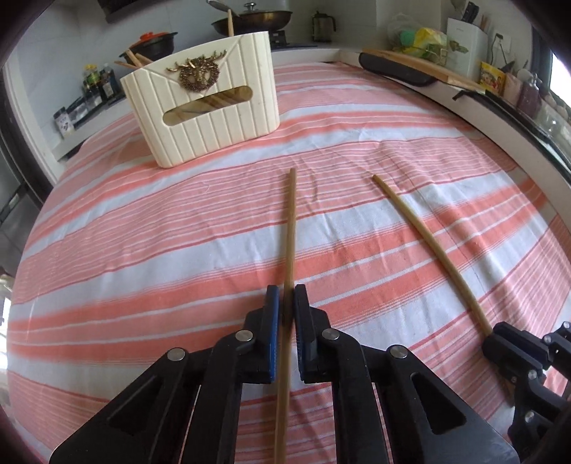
Between the cream utensil holder near (213, 118) and the surface at (170, 282), the nearer to the camera turns out to be the surface at (170, 282).
The surface at (365, 193) lies at roughly 16.9 centimeters from the camera.
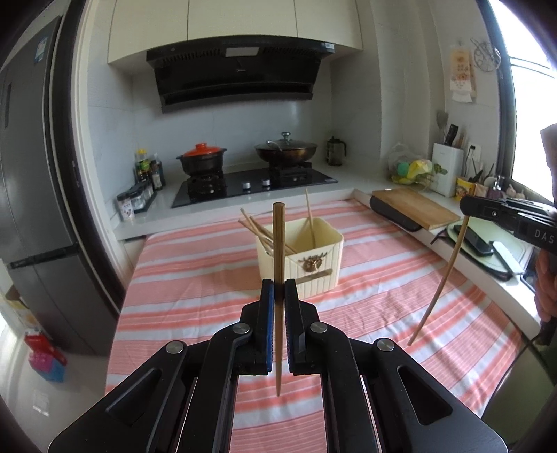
Between the surface at (136, 186) and the cream utensil holder near (315, 260), the nearer to the camera turns out to be the cream utensil holder near (315, 260).
The wok near (285, 152) lies at roughly 92.4 centimeters from the camera.
